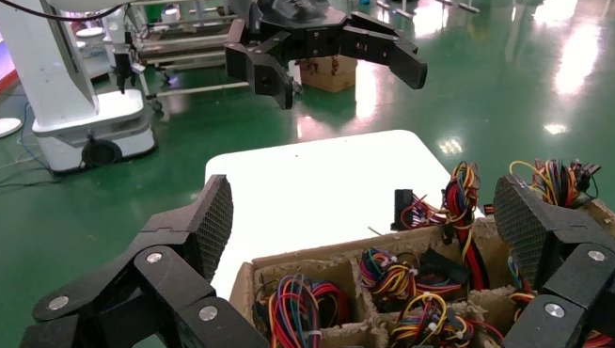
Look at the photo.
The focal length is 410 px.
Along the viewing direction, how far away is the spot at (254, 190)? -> 0.98 m
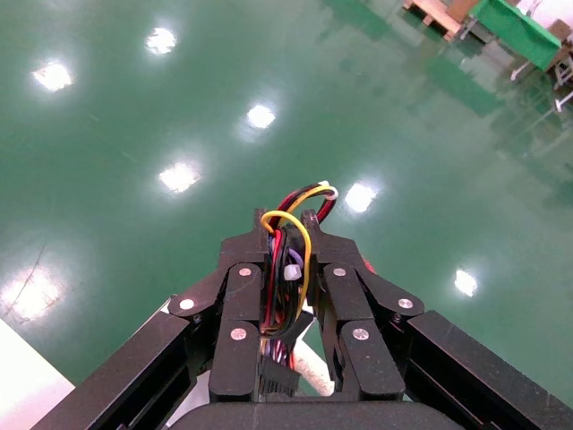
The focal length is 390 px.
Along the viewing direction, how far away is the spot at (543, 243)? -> 3.22 m
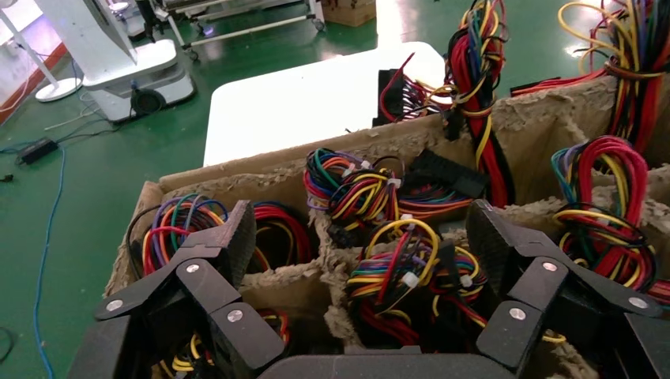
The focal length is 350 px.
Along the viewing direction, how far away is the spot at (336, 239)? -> 0.20 m
